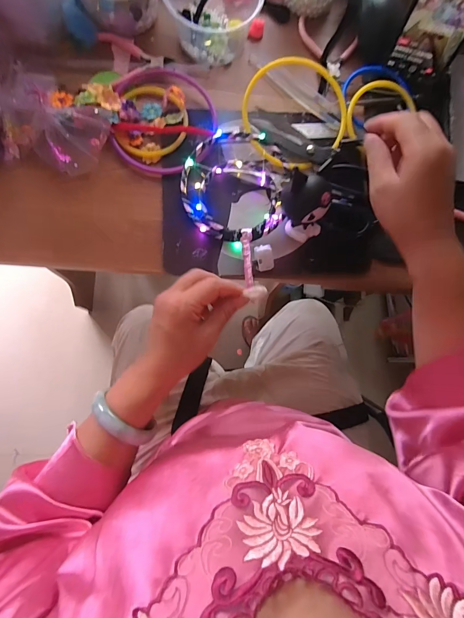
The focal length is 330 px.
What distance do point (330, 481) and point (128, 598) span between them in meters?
0.153

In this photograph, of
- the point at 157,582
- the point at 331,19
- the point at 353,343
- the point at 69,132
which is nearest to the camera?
the point at 157,582

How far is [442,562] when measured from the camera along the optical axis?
0.195m

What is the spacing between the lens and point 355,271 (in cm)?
40.8

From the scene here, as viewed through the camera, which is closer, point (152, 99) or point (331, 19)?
point (152, 99)

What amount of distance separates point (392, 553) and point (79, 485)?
0.250 metres

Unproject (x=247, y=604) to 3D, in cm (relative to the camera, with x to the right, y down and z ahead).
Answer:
(0.8, 16.3, 18.2)

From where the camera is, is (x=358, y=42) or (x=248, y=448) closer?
(x=248, y=448)

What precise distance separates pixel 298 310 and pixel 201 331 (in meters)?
0.390

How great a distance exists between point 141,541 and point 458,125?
0.574m

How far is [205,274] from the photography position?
0.313 metres

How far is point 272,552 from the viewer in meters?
0.209

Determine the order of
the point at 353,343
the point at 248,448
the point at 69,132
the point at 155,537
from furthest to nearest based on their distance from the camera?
the point at 353,343
the point at 69,132
the point at 248,448
the point at 155,537

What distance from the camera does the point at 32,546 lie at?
26.4 centimetres

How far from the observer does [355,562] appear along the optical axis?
19.5 cm

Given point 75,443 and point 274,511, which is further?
point 75,443

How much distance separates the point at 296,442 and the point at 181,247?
0.782ft

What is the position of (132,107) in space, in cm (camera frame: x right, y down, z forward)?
(-11.7, -23.5, 38.6)

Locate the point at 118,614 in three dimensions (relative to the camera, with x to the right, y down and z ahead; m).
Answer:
(-0.064, 0.172, 0.185)

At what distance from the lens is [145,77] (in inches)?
15.47

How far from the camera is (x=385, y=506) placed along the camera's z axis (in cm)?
23.0

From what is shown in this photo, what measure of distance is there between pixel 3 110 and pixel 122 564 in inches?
17.44

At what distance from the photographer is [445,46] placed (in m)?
0.390
